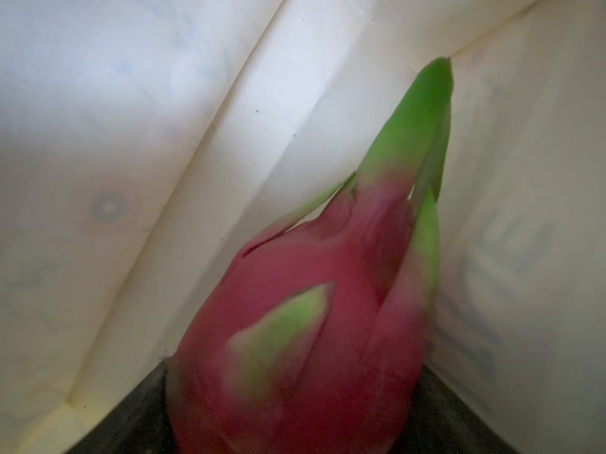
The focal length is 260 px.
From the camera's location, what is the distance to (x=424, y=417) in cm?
7.8

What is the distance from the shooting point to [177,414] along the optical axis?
0.226ft

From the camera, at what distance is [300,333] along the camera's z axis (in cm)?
6.8

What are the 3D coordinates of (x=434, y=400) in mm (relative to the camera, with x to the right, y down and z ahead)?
(37, 46, 75)

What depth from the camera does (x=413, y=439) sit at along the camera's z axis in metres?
0.080

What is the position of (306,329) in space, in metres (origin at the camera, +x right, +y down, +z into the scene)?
(0.001, 0.026, 0.069)

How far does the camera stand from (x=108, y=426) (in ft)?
0.199

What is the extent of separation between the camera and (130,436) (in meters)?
0.064

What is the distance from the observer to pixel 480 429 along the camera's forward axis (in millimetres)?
63

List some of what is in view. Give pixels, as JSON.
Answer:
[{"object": "pink dragon fruit", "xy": [301, 314]}]

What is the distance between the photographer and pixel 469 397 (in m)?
0.105
